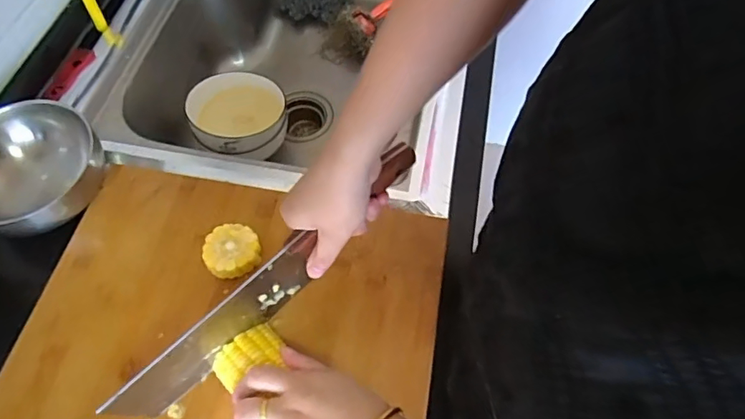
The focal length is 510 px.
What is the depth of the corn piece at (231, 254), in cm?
51.7
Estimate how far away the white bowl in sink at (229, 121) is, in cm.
78.8
